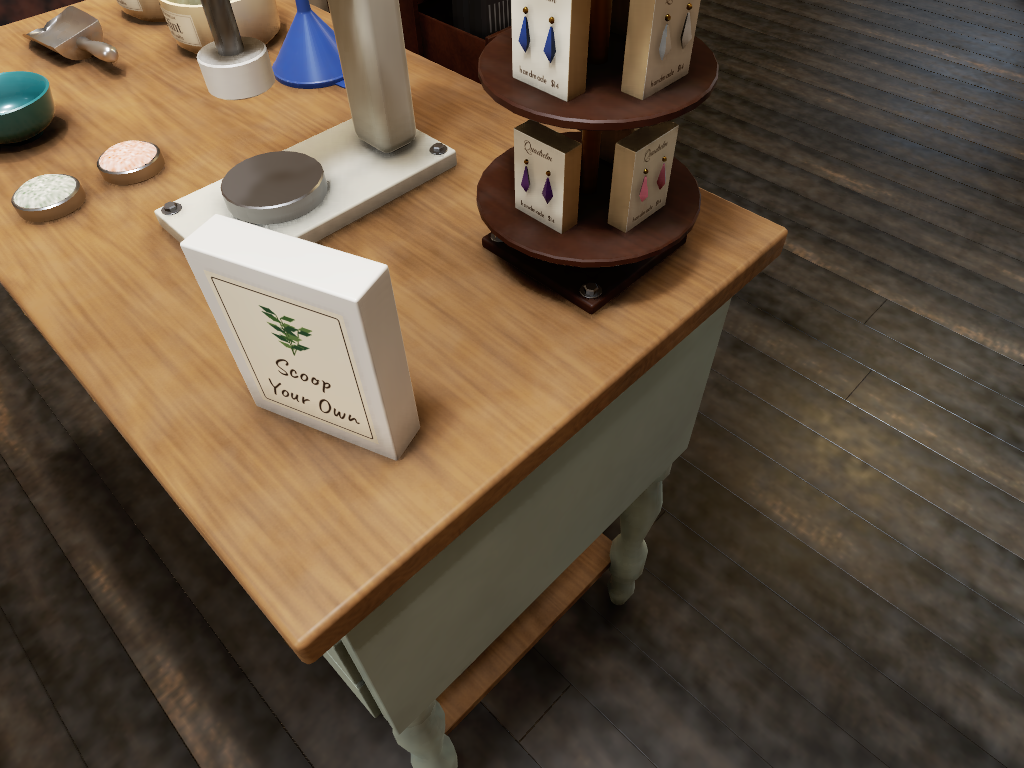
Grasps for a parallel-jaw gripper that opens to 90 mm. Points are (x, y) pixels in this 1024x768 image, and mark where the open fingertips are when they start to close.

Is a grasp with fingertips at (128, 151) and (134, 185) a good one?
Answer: Yes

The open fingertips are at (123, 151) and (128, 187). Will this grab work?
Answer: Yes

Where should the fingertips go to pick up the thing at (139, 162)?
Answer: [[93, 179], [172, 155]]

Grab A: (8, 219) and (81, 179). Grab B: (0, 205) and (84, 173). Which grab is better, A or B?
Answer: A

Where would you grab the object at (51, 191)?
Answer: [[7, 218], [93, 187]]

